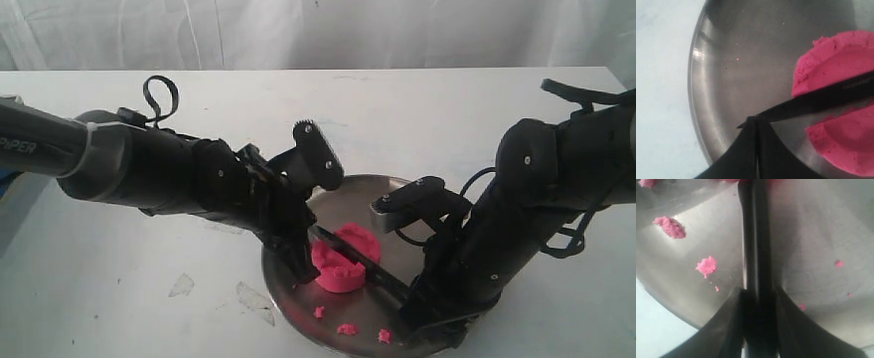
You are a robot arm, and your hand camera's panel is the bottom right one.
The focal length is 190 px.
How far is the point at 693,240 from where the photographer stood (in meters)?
0.130

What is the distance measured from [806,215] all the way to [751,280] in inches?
2.10

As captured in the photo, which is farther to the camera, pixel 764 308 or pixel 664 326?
pixel 664 326

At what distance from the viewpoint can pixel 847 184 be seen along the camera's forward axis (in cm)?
11.1

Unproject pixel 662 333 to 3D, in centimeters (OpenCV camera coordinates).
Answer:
(-7.3, 5.1, 15.1)

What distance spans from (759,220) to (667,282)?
78 mm

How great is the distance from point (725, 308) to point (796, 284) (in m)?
0.054

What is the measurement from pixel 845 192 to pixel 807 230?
0.030 m

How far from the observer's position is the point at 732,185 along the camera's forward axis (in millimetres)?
119

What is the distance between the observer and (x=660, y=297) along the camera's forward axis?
0.136 metres

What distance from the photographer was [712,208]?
123 mm

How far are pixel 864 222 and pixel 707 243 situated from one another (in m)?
0.101

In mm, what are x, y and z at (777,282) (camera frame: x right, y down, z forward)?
(16, 10, 128)

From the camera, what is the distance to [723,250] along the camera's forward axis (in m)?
0.128

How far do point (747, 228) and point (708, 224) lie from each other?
29mm

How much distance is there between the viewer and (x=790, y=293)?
0.421ft

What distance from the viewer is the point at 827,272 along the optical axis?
123mm

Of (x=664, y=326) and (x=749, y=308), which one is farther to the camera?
(x=664, y=326)

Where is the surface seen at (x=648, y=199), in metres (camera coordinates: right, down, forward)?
(-0.073, -0.047, 0.128)

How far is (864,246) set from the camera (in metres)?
0.117
